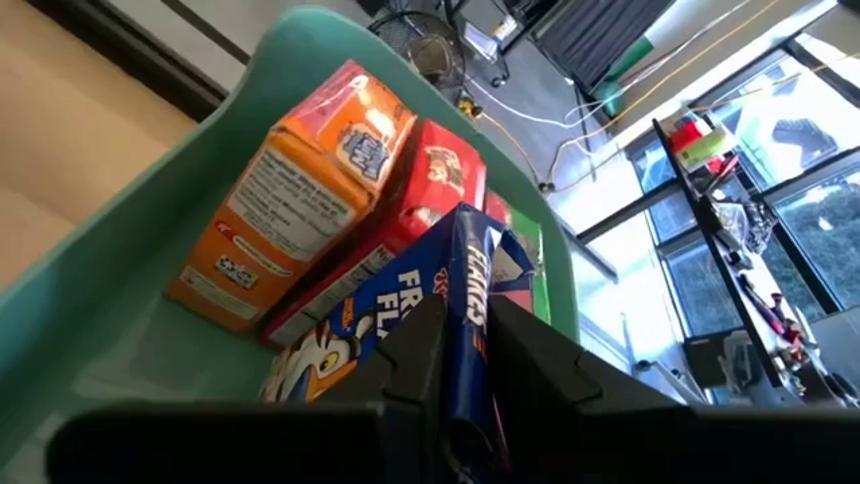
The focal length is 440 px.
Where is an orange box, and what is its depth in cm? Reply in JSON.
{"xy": [305, 190], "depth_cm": 14.6}
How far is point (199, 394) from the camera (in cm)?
19.1
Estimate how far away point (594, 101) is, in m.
4.82
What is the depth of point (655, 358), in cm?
266.3
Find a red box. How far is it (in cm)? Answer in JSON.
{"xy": [444, 182], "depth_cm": 16.8}
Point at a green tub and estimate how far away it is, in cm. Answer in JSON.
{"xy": [102, 344], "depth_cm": 17.7}
